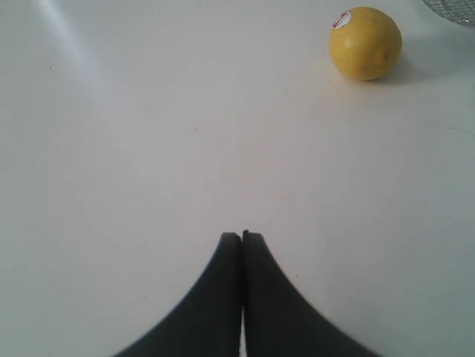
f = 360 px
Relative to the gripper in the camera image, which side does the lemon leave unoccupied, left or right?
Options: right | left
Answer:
left
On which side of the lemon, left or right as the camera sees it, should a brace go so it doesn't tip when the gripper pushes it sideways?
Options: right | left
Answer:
right
